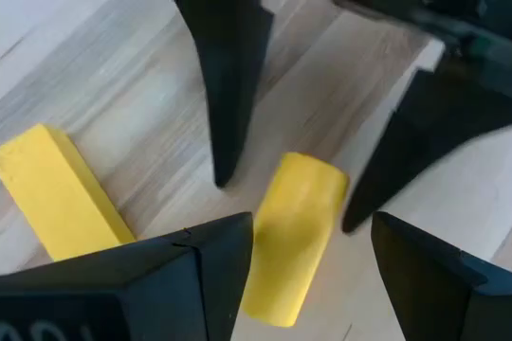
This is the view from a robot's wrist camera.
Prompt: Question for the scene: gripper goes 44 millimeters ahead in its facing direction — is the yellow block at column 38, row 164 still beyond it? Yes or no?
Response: No

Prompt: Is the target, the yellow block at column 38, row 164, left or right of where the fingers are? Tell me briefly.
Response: Left.

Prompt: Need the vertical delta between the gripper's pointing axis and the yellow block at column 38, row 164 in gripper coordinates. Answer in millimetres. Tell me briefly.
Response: About 17 millimeters up.

